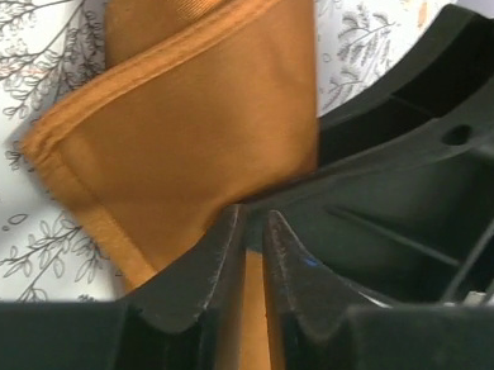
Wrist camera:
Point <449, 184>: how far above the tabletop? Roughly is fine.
Its height is 93 millimeters.
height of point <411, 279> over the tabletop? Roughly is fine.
Its height is 88 millimeters.
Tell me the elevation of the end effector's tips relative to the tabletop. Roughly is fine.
The drop is 50 millimeters.
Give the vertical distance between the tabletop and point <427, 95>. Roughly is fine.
It's 73 millimeters up.
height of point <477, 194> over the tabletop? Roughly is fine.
It's 102 millimeters up.
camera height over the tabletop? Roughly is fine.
The camera is at 129 millimeters.
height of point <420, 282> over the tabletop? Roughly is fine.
Its height is 91 millimeters.
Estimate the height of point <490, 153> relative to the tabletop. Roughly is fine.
Its height is 103 millimeters.
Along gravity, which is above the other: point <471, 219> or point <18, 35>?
It's point <471, 219>.
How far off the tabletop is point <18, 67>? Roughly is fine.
It's 0 millimeters up.
